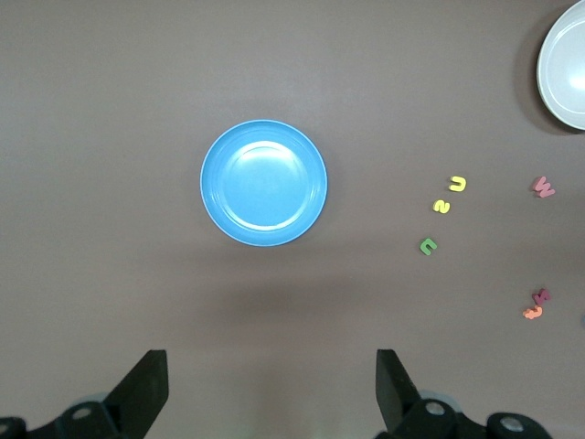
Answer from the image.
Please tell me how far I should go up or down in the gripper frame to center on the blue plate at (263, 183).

up: 0.091 m

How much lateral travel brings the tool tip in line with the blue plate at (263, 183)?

left: 0.041 m

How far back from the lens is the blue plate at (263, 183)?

0.569 m

